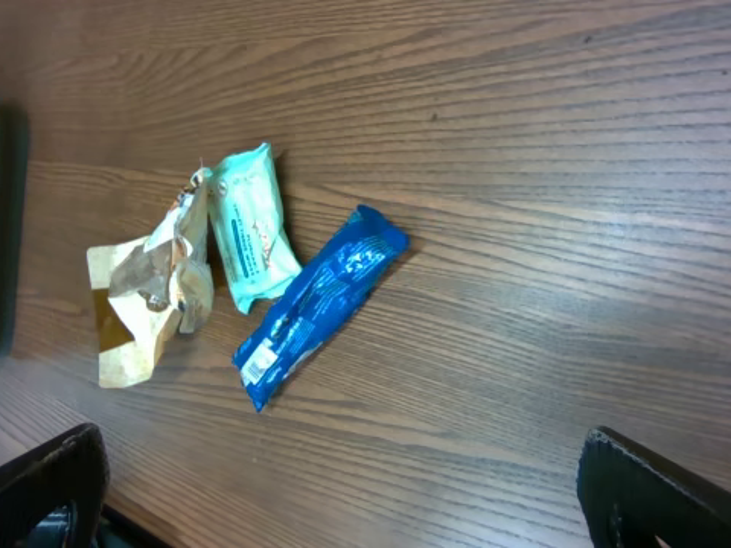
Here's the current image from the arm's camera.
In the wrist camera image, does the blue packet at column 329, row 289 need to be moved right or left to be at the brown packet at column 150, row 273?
left
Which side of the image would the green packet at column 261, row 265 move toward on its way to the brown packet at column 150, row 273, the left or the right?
left
